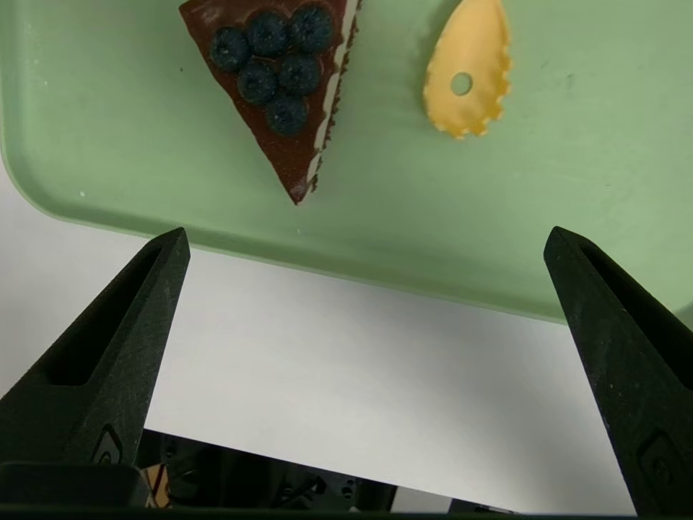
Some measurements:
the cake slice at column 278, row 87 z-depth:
18.3 cm.
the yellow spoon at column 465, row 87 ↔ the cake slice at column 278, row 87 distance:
9.0 cm.
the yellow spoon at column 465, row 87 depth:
21.9 cm.
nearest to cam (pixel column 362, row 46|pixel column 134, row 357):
Pixel column 134, row 357.
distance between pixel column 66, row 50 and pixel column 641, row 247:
30.5 cm.
